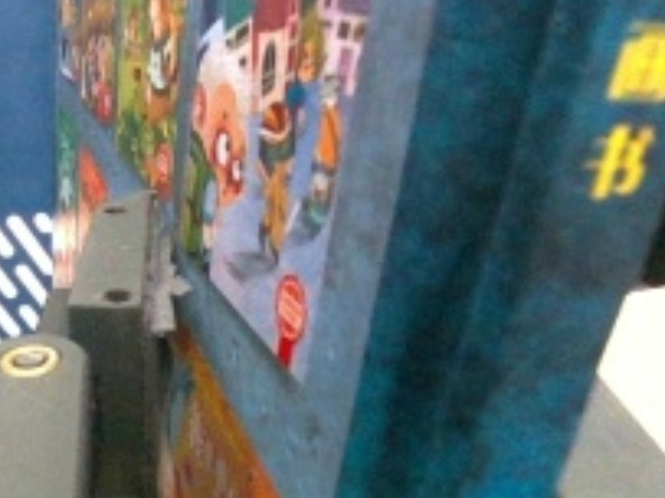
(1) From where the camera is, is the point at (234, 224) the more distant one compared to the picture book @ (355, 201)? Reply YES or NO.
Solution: YES.
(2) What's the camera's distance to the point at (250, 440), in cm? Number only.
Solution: 7.2
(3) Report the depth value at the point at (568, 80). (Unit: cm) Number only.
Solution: 4.5
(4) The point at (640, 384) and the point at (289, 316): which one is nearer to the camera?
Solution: point at (289, 316)
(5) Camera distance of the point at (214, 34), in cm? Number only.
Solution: 8.0
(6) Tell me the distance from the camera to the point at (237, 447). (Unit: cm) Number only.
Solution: 7.6
